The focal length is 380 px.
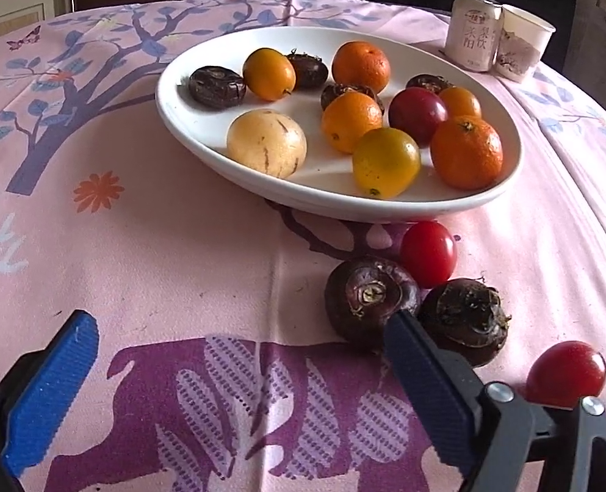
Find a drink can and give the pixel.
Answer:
[473,32]

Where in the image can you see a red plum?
(564,373)

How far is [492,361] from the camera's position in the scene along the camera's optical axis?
0.510 ft

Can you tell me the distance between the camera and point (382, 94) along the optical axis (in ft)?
0.950

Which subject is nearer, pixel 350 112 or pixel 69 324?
pixel 69 324

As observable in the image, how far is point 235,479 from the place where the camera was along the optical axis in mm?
114

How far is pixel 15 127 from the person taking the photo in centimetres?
22.6

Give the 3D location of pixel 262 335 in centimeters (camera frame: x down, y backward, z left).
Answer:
(3.7, -15.3, 1.6)

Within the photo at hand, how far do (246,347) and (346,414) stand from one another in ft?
0.161

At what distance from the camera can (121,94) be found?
0.263 meters

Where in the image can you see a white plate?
(184, 118)

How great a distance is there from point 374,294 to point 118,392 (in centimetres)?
11.0

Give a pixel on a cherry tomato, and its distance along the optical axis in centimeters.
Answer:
(428,251), 16.7 centimeters

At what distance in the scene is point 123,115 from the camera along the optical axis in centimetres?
24.3

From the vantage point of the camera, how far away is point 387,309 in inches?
5.78

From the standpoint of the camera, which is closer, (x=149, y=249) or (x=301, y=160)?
(x=149, y=249)

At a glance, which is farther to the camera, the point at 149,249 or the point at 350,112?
the point at 350,112

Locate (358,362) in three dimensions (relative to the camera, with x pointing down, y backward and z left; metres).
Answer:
(0.048, -0.151, -0.024)

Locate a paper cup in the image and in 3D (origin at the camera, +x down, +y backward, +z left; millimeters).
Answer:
(522, 44), at (-224, -342, -271)

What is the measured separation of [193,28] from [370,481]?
457 millimetres

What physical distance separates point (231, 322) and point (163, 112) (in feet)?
0.393

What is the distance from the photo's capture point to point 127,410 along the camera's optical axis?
0.402 feet
